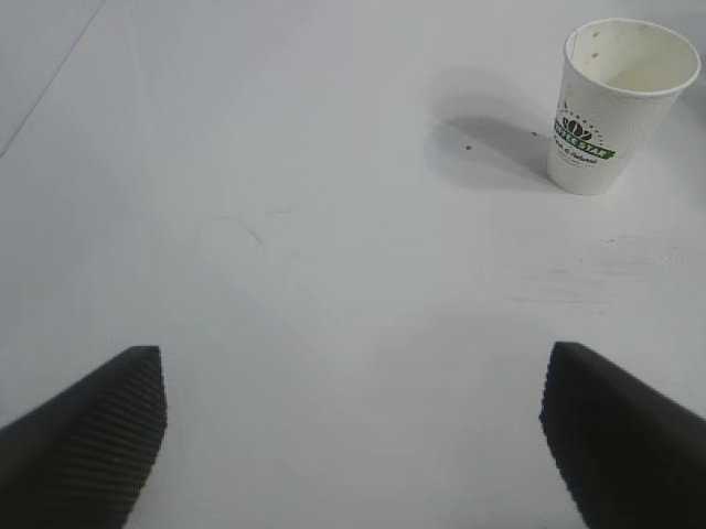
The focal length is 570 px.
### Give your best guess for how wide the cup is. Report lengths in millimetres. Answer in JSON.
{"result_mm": 77}

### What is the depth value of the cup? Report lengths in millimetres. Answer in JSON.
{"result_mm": 376}

